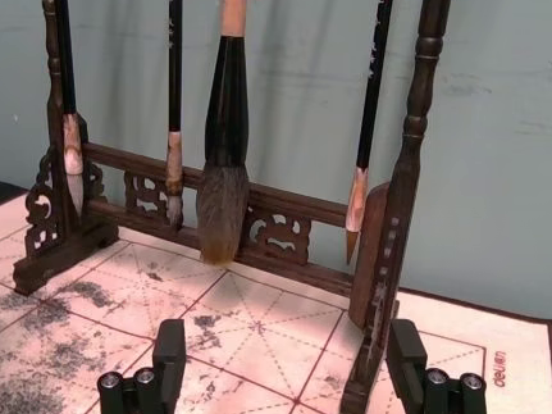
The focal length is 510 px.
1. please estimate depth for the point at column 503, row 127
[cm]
Estimated at 35.0 cm.
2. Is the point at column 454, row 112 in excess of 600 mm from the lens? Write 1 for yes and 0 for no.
0
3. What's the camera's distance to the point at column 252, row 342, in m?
Looks like 0.342 m.
